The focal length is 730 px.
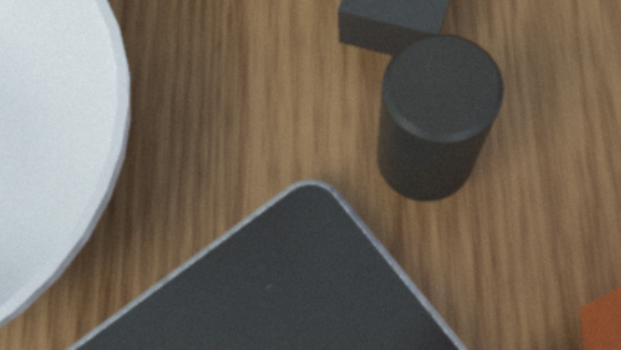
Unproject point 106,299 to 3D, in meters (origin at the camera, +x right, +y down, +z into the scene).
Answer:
(-0.059, 0.036, 0.211)

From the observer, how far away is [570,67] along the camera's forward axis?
226 mm

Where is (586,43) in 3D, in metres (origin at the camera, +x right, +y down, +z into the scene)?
(0.085, -0.040, 0.228)

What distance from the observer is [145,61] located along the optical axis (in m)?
0.235

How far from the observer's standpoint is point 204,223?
216 mm

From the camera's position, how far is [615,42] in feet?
0.748

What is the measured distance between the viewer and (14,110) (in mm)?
228

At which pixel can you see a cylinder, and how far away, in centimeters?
(435, 114), 17.0 centimeters

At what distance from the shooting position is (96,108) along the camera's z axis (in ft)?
0.708

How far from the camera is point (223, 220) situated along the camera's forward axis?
216 millimetres

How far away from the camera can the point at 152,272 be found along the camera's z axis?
8.36 inches
